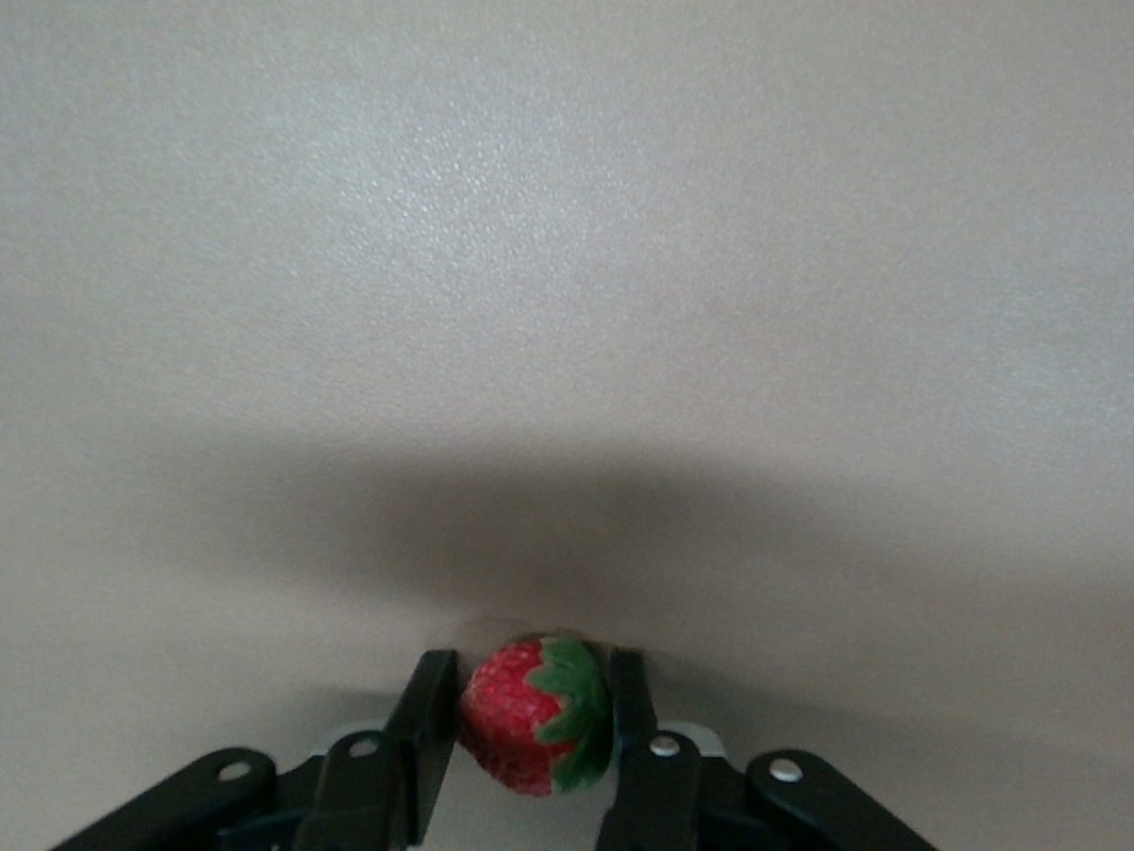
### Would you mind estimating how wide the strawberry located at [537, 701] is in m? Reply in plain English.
Probably around 0.029 m.

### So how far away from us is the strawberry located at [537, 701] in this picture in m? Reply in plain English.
Around 0.128 m.

